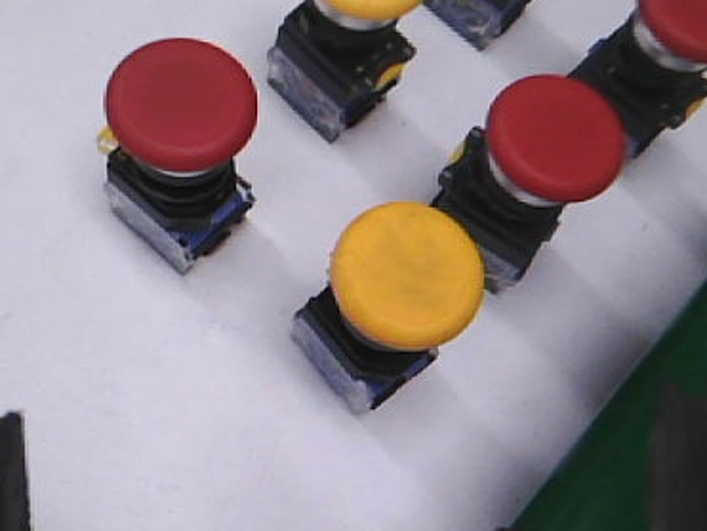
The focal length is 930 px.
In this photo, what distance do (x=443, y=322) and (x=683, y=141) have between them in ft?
0.553

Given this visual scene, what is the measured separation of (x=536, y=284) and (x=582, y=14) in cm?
11.5

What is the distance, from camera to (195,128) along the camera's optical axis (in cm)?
23.1

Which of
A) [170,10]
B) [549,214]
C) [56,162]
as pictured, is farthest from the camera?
[170,10]

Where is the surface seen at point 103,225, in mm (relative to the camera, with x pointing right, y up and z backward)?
(-79, 13, -296)

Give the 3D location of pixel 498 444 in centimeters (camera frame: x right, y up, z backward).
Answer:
(4.5, -5.6, -29.3)

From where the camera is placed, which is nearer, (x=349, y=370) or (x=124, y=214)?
(x=349, y=370)

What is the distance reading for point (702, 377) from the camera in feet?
0.781

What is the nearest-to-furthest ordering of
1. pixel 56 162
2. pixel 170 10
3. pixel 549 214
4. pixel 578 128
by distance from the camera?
pixel 578 128 → pixel 549 214 → pixel 56 162 → pixel 170 10

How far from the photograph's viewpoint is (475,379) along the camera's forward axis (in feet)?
0.983

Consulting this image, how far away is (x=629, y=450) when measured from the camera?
0.747ft

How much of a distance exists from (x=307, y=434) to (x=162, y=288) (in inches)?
2.53

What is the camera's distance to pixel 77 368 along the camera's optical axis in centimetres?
27.8

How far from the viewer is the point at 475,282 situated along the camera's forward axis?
0.230 m

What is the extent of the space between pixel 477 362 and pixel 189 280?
9.6 cm

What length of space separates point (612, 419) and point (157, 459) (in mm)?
129

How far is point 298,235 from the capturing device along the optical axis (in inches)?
12.09

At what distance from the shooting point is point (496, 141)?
247 millimetres

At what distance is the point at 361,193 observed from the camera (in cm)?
31.6

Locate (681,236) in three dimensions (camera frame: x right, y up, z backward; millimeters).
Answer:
(115, 10, -332)

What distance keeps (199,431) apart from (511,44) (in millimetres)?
183

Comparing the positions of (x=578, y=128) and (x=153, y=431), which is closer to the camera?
(x=578, y=128)

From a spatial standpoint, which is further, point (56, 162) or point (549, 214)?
point (56, 162)
